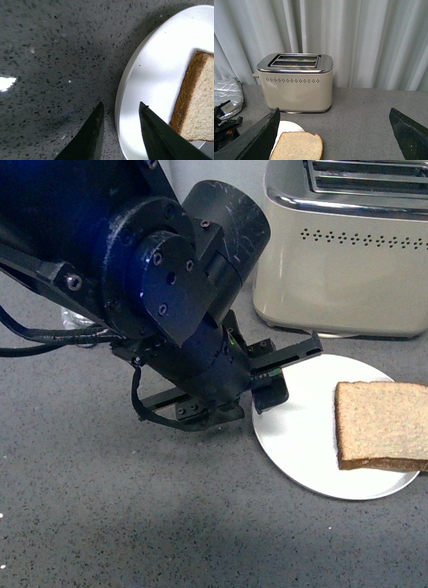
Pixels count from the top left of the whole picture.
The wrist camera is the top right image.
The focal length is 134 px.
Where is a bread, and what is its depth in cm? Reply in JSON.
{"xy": [297, 146], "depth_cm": 35.1}
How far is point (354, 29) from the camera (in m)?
0.545
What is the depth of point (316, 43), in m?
0.588
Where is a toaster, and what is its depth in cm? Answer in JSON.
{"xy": [295, 81], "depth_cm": 41.2}
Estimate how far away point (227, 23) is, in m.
0.514
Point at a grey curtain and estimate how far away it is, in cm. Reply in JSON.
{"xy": [364, 40], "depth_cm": 54.8}
